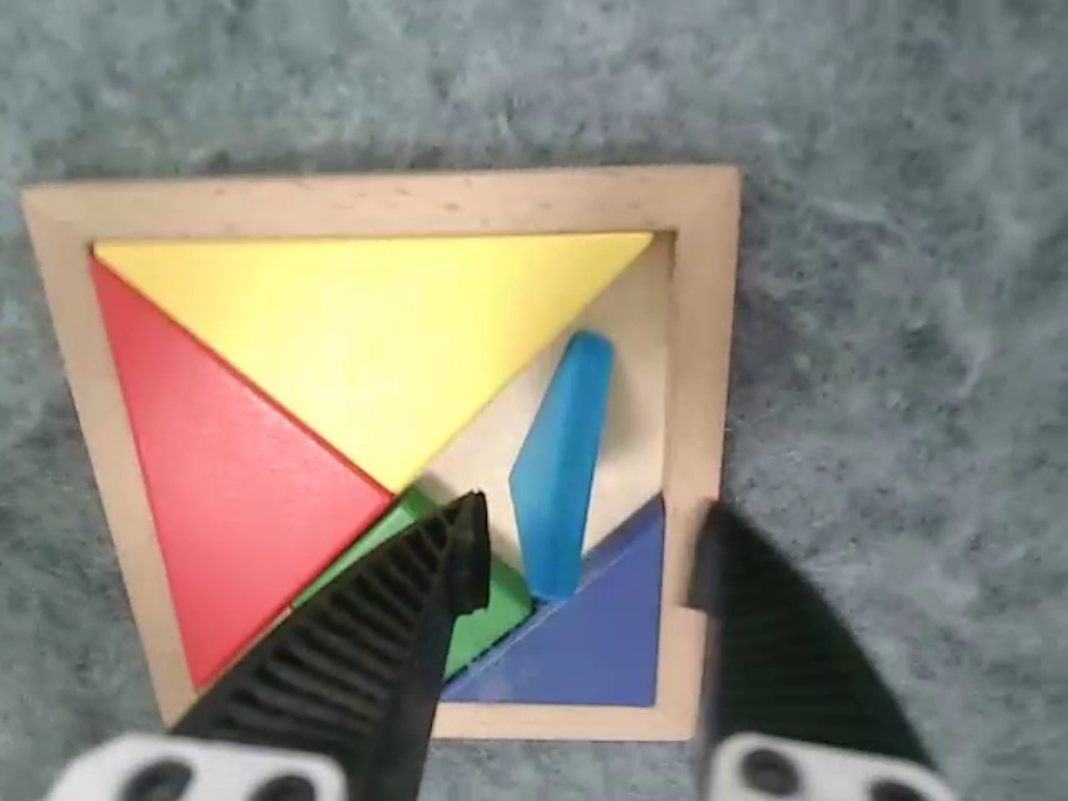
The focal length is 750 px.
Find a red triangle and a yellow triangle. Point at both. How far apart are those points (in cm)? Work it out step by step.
Red triangle: pixel (257, 504), depth ≈ 15.3 cm
Yellow triangle: pixel (384, 341), depth ≈ 14.0 cm
Difference across the image ≈ 4.3 cm
Depth difference = 15.3 − 14.0 = 1.3 cm
Straight-line distance = √(difference across the image² + depth difference²) = √(4.3² + 1.3²) = 4.5 cm
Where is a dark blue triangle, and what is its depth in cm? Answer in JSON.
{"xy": [584, 649], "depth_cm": 16.2}
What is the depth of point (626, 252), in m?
0.133
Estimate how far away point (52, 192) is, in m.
0.134
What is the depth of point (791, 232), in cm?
13.7
